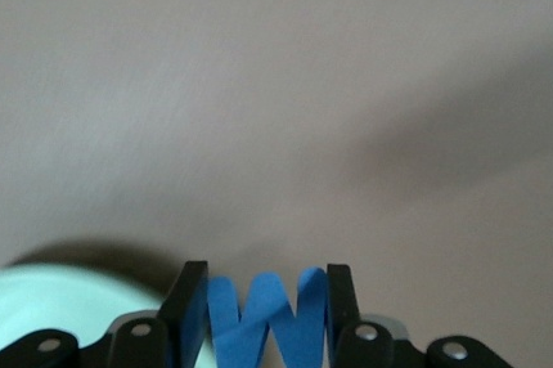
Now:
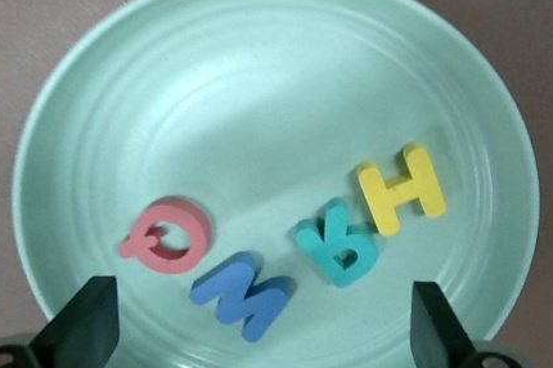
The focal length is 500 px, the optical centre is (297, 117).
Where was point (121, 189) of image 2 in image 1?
out of view
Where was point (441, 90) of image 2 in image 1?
hidden
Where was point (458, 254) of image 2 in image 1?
out of view
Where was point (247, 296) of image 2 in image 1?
out of view
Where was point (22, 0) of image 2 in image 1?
out of view
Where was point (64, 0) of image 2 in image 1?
out of view
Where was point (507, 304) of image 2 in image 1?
out of view
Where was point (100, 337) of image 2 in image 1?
on the gripper
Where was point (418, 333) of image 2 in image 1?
on the gripper
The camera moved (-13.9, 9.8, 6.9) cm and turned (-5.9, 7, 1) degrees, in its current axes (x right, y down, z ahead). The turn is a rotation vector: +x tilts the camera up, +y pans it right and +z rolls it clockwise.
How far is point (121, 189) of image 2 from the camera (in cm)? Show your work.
In image 1: out of view, so can't triangulate
Depth by eye ≈ 20.9 cm
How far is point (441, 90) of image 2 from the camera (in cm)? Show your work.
In image 1: hidden, so can't triangulate
Depth by eye ≈ 19.2 cm
